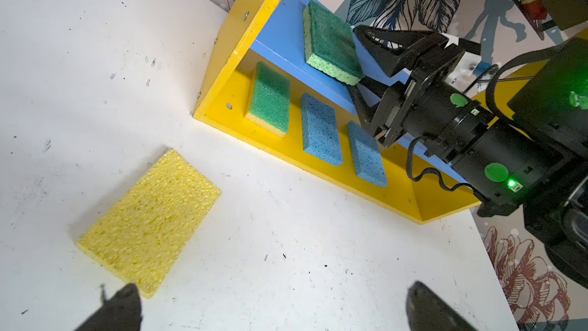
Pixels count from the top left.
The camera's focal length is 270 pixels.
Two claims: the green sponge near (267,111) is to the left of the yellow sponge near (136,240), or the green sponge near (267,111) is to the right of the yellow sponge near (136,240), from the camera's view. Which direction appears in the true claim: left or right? right
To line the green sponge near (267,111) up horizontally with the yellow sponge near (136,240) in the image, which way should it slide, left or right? left
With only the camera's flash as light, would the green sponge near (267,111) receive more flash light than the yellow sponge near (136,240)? no
